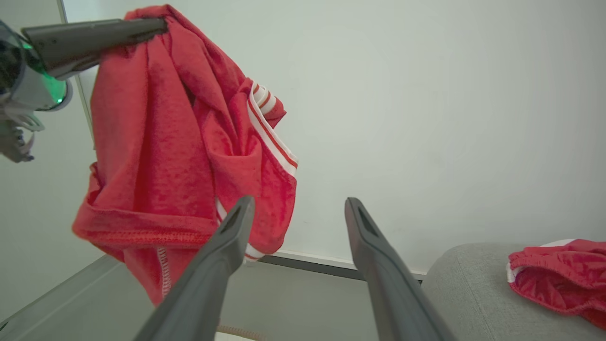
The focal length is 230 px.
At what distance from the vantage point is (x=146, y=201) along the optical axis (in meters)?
0.149

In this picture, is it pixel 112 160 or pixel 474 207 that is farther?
pixel 474 207

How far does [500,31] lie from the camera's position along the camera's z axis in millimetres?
456

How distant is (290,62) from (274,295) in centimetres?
69.8

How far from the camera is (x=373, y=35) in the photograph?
1.737 ft

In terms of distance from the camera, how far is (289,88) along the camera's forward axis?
24.74 inches

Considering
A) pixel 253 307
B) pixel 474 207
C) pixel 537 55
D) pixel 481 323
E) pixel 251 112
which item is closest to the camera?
pixel 251 112

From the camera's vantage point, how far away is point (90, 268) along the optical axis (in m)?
0.767

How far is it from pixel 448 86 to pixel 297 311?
2.360 feet

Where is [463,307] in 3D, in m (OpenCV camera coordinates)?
(0.229, 0.168, 0.318)

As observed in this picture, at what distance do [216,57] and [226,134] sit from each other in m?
0.059

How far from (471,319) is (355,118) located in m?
0.482

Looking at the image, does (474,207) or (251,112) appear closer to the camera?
(251,112)

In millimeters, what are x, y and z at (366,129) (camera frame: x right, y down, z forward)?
(169, -159, 608)

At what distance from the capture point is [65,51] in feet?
0.407

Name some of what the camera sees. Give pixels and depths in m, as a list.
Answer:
- hanging garment (161,141): 0.152 m

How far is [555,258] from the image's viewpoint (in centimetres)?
25.9

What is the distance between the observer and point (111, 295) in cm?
76.0
